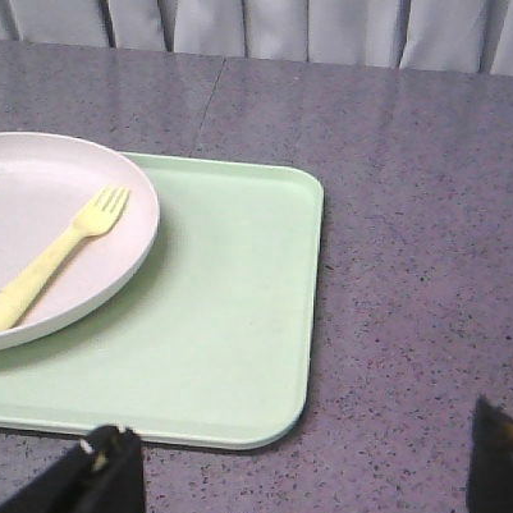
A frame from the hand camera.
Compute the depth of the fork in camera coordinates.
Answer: Approx. 457mm
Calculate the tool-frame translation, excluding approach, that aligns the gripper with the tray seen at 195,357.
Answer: Left 59mm and down 93mm
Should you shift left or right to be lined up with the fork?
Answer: Left
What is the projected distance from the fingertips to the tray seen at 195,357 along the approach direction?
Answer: Approx. 230mm
